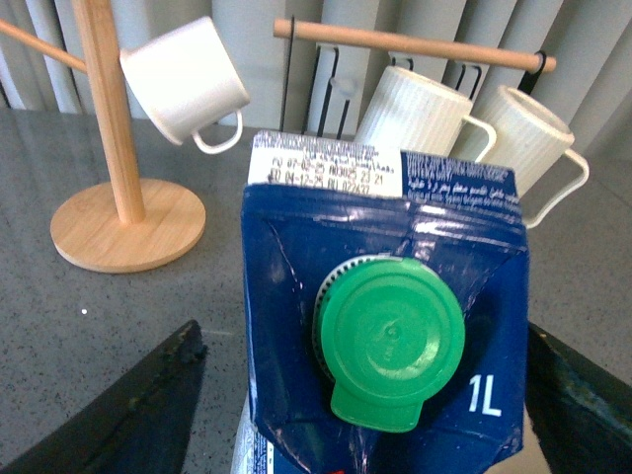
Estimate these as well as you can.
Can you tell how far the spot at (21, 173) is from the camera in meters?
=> Close to 0.402 m.
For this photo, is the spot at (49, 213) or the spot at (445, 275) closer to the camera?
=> The spot at (445, 275) is closer to the camera.
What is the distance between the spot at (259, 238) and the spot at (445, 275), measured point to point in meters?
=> My estimate is 0.040 m.
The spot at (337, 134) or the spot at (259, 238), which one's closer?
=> the spot at (259, 238)
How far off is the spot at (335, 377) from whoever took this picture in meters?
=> 0.074 m.
